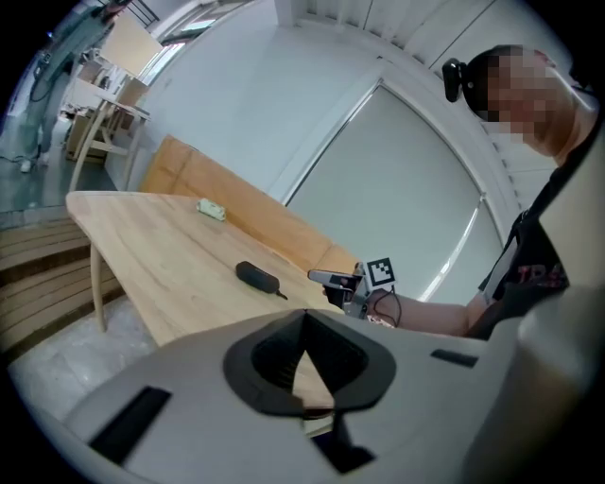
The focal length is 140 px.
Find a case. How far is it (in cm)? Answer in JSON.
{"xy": [256, 275], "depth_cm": 44.9}
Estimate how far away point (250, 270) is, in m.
0.445
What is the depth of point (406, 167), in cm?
98.0
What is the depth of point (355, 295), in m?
0.273
